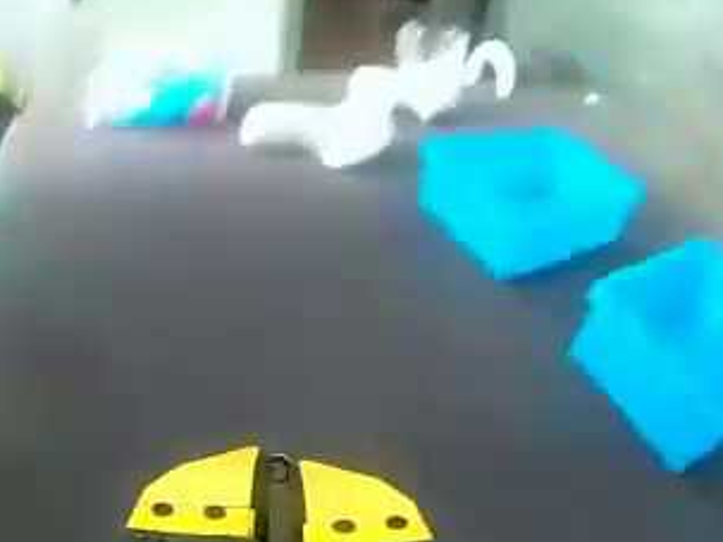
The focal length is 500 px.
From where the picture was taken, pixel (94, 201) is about 13 in away.
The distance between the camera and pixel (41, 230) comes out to 12 in.
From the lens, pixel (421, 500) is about 8 in away.
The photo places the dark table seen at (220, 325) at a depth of 11 in.
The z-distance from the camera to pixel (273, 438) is 9 in.
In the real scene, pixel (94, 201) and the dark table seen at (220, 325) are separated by 6 in, point to point.
